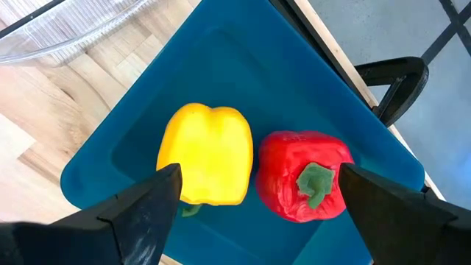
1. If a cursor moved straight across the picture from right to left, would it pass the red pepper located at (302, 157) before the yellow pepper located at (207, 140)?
Yes
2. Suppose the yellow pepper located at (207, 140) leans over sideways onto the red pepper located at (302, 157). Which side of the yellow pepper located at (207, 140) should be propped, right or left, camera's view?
Right
